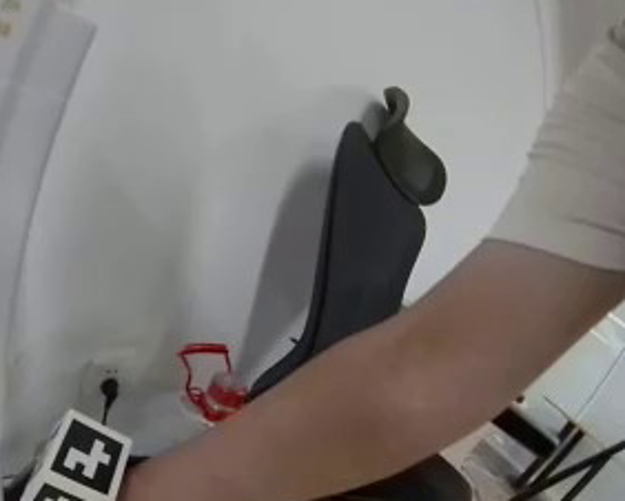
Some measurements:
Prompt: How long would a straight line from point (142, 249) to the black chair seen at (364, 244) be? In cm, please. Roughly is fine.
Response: Around 44 centimeters.

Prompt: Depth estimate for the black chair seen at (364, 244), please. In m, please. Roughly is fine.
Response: It's about 0.73 meters away.

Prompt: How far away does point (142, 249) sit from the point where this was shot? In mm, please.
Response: That's 515 millimeters.

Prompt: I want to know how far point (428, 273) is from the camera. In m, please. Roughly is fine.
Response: Roughly 1.38 meters from the viewpoint.

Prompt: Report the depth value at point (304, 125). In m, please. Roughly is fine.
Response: It's 0.68 meters away.

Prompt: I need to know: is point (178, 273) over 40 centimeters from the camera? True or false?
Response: True.

